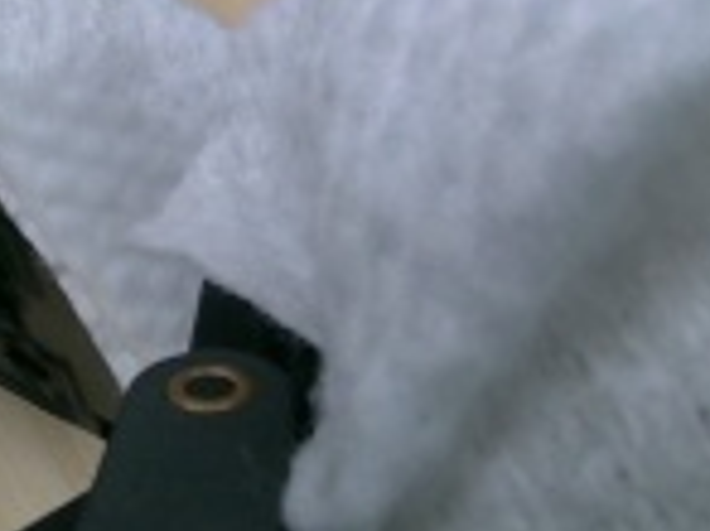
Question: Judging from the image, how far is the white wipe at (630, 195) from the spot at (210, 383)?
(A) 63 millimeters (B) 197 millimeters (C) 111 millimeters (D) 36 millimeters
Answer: D

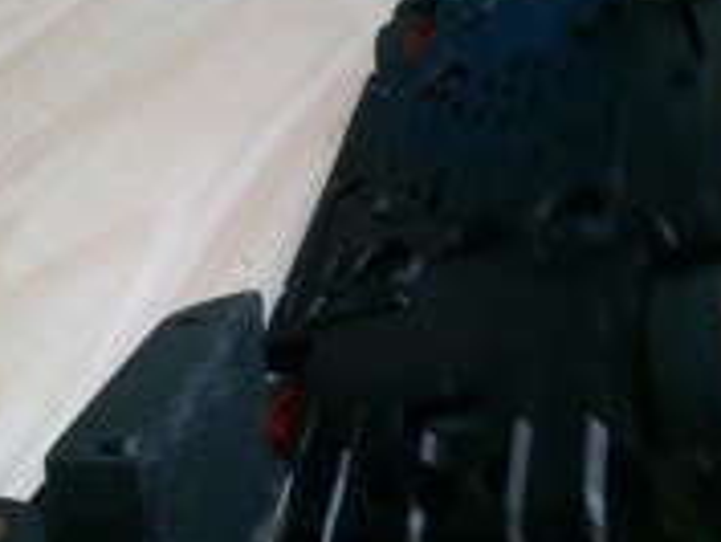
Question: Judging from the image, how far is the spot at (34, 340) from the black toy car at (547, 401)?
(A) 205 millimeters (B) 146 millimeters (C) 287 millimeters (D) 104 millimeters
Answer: D

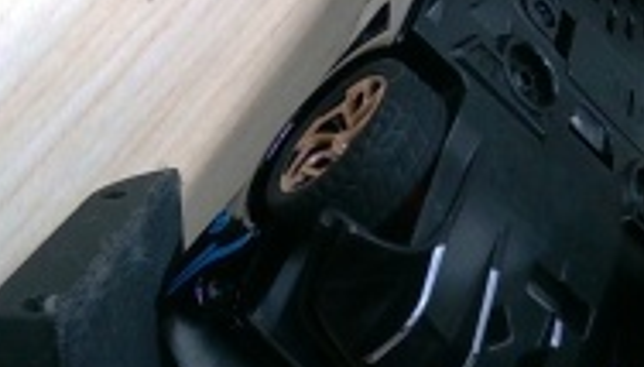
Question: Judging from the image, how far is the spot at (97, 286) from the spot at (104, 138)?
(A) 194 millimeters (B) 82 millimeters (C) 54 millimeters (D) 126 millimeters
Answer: C

